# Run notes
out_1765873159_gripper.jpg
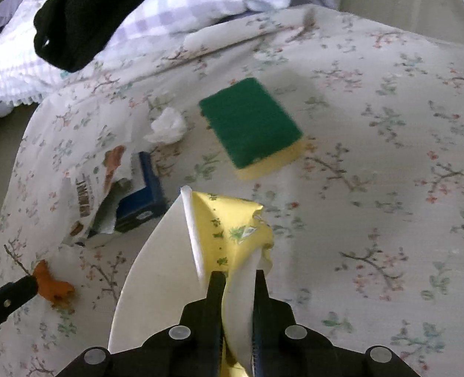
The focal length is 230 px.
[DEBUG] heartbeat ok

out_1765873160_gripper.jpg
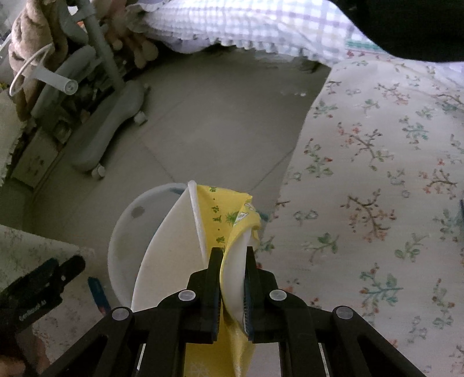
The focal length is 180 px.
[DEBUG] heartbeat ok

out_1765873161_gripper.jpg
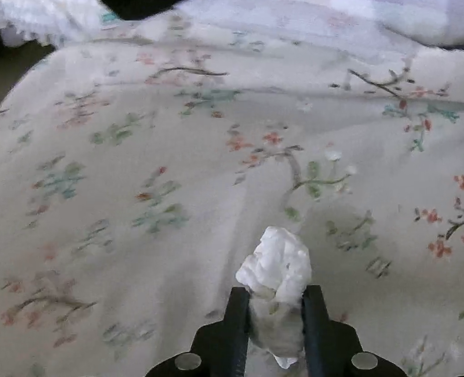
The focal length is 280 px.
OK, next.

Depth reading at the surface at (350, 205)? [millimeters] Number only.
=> 125
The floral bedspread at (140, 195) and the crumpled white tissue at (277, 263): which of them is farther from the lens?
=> floral bedspread
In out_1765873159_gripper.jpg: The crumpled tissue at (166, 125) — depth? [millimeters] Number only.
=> 240
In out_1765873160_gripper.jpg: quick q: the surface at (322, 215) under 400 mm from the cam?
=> yes
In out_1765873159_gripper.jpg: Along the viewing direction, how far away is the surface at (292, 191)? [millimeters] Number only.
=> 195
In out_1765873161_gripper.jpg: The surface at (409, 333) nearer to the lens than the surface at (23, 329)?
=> yes
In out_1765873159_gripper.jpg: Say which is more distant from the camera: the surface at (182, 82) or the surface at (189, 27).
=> surface at (182, 82)
